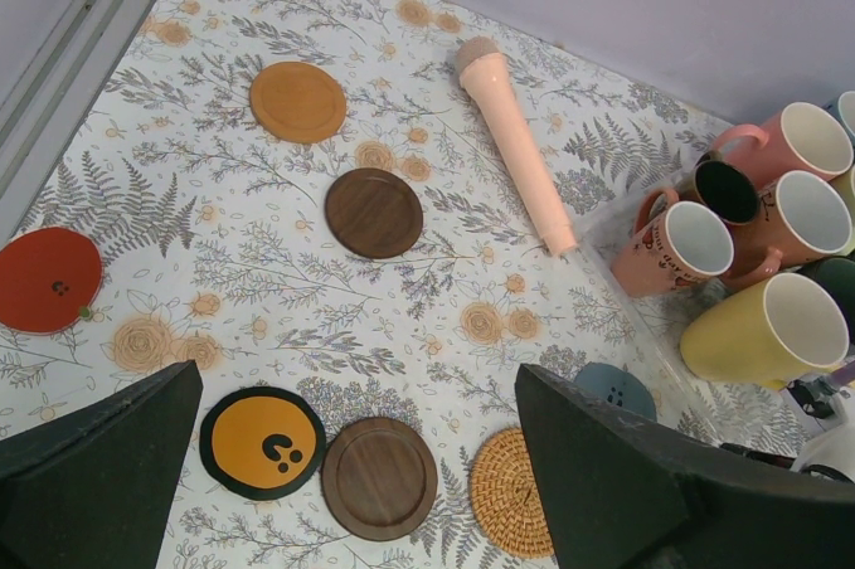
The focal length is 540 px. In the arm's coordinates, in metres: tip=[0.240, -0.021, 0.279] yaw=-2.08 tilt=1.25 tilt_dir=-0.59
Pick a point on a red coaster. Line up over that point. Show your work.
Red coaster: pixel (42, 280)
Where the gripper would land: (272, 463)
Error right in the image: about -0.179 m
Error up in the image: about 0.126 m
Image right, in the arm's axes = (cos(yaw), sin(yaw)) = (cos(-2.08), sin(-2.08)) = (-0.487, -0.873)
Image up, in the arm's axes = (-sin(yaw), cos(yaw)) = (0.873, -0.487)
Move = error right * image right + error up * image up = -0.179 * (-0.487, -0.873) + 0.126 * (0.873, -0.487) = (0.197, 0.095) m
Goal = tip + move = (0.240, -0.021) + (0.197, 0.095) = (0.437, 0.074) m
Distance to move = sqrt(0.197^2 + 0.095^2) = 0.219 m
Lined up before the move (within 0.02 m)? 0.219 >= 0.02, so no
